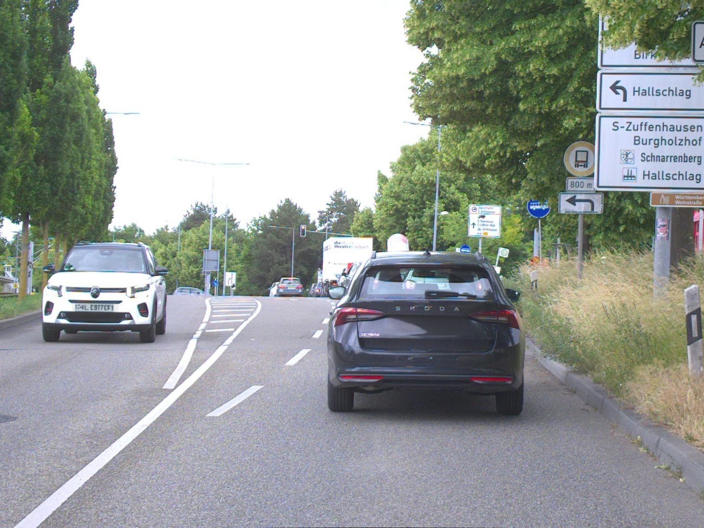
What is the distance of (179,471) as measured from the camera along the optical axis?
1009 centimetres

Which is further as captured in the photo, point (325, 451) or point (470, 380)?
point (470, 380)

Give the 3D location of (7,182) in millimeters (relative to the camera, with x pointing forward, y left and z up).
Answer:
(31021, 7074, 1657)

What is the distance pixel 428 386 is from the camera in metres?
12.2

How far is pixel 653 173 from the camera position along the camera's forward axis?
21.4 meters

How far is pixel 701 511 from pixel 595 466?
184 cm

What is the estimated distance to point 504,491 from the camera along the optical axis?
9437 millimetres

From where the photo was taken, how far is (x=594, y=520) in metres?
8.54

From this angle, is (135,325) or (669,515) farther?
(135,325)

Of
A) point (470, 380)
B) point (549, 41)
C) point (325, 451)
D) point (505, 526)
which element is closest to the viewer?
point (505, 526)

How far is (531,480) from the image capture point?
9918 mm

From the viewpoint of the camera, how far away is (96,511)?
864 cm

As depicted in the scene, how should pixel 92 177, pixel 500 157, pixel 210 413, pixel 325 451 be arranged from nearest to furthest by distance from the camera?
pixel 325 451
pixel 210 413
pixel 500 157
pixel 92 177

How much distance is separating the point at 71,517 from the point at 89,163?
39.8 metres

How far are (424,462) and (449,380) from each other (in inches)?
63.1

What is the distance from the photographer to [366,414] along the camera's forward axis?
538 inches

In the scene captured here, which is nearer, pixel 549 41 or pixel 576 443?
pixel 576 443

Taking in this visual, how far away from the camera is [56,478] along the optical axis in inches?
387

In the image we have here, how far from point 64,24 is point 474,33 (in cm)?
1898

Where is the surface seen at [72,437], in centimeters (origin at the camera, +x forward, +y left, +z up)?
(1181, 218, -134)

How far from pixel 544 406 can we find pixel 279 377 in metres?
3.86

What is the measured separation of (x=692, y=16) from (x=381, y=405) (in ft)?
15.4

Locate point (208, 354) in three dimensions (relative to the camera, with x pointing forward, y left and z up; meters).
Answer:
(21.18, 2.01, -1.26)
